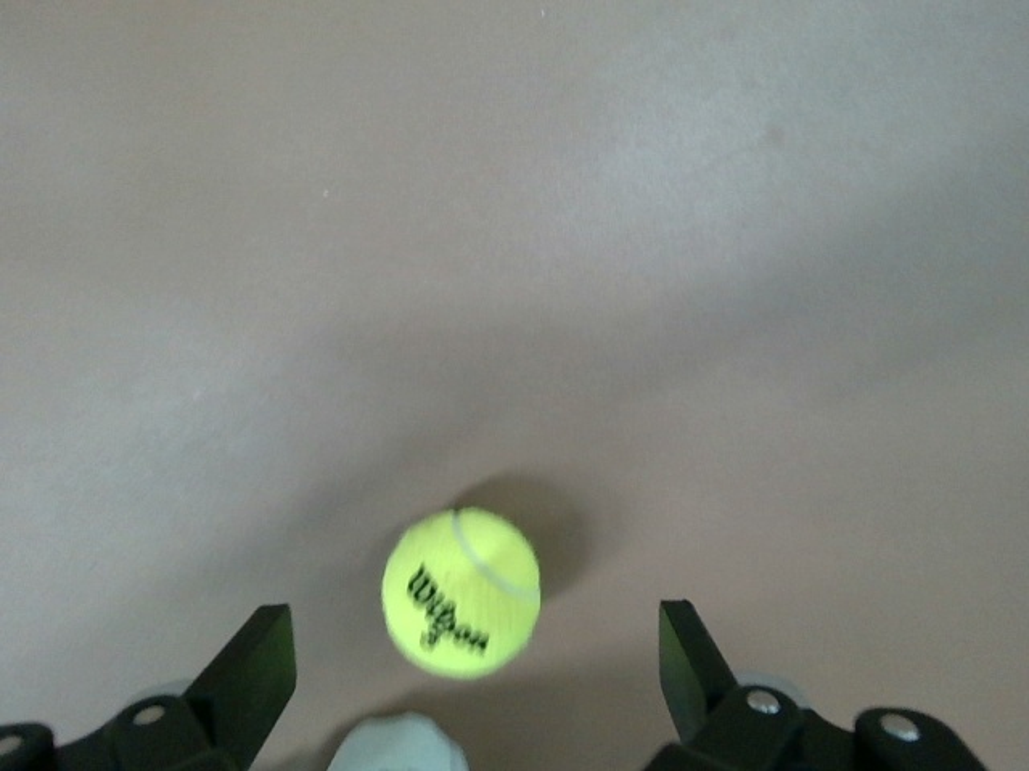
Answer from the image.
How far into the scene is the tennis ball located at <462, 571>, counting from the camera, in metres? 0.253 m
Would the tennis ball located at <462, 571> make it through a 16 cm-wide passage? Yes
